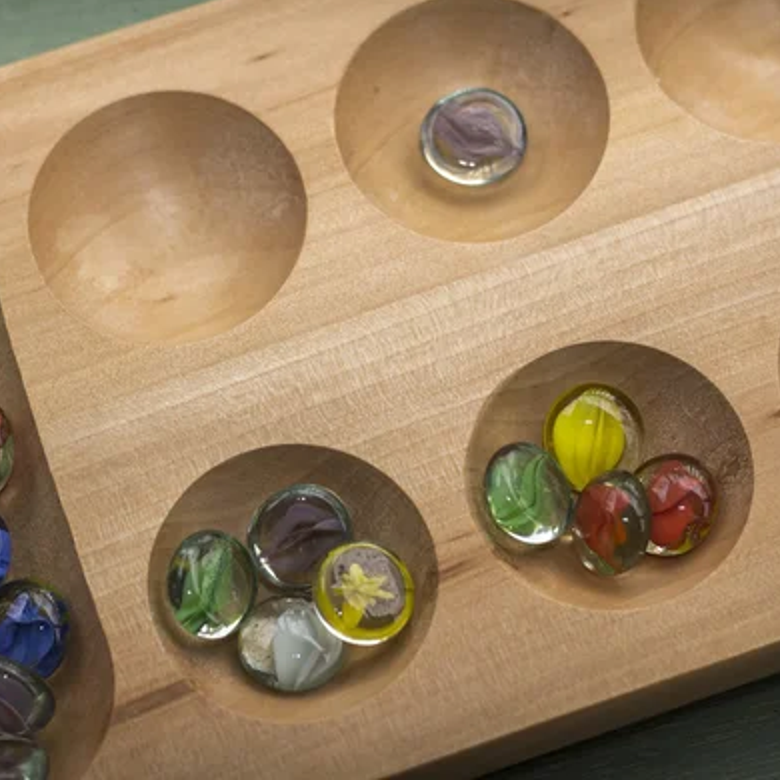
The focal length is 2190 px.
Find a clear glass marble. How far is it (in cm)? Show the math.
Pixel: (475, 137)
Edges: (421, 139), (525, 137)
Apparent span = √((525 − 421)² + (139 − 137)²) = 104 px
Actual span ≈ 1.8 cm
Distance = focal length × actual span ÷ apparent span = 2190 × 1.8 ÷ 104 = 37.9 cm
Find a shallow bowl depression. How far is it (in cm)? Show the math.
Pixel: (235, 517)
Edges: (257, 717), (329, 451)
Apparent span = √((329 − 257)² + (717 − 451)²) = 276 px
Actual span ≈ 4.5 cm
Distance = focal length × actual span ÷ apparent span = 2190 × 4.5 ÷ 276 = 35.7 cm
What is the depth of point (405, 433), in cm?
35.2
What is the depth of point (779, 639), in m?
0.341
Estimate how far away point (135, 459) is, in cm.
35.2
